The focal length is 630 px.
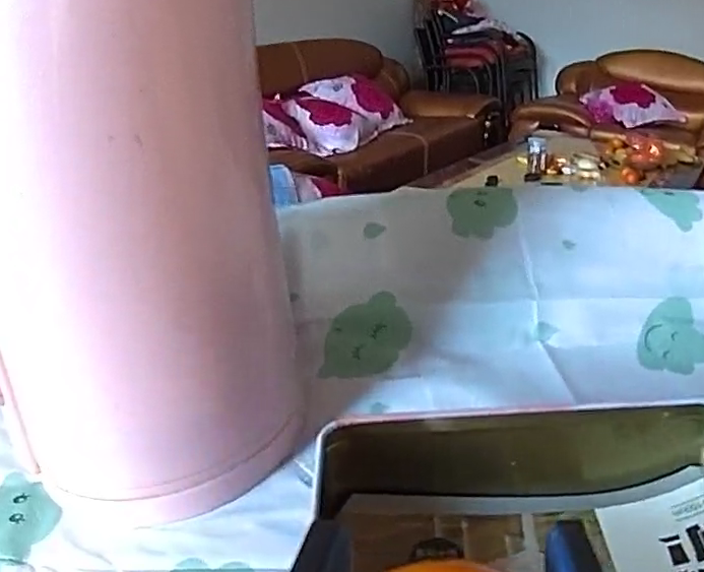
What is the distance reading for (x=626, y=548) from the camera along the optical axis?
0.19m

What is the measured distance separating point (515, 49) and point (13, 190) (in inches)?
165.20

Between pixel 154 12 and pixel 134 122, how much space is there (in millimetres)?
36

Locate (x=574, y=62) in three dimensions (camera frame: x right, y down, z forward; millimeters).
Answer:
(1500, -1631, 4007)

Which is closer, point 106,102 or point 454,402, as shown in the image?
point 106,102

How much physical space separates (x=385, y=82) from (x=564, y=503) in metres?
3.64

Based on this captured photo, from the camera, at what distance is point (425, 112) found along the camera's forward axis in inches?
134.39

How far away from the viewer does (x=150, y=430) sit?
0.728 ft

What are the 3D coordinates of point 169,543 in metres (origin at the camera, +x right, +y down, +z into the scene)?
(-0.073, 0.095, 0.218)

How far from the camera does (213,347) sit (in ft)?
0.75

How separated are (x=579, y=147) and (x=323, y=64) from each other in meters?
1.56

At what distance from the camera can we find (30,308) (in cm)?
20.0

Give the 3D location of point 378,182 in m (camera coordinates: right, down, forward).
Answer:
(0.100, -0.420, 2.497)

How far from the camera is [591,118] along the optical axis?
3219mm

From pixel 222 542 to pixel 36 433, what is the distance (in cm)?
8.8

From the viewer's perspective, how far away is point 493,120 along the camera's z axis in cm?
351.7

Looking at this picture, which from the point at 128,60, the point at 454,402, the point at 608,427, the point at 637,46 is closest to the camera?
the point at 128,60

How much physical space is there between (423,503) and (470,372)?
0.10 meters

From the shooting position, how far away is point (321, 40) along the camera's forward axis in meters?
3.31

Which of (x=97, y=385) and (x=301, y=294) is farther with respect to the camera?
(x=301, y=294)

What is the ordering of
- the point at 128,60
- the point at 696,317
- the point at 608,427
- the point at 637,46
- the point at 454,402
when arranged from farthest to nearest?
1. the point at 637,46
2. the point at 696,317
3. the point at 454,402
4. the point at 608,427
5. the point at 128,60

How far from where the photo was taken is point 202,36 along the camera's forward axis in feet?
0.64
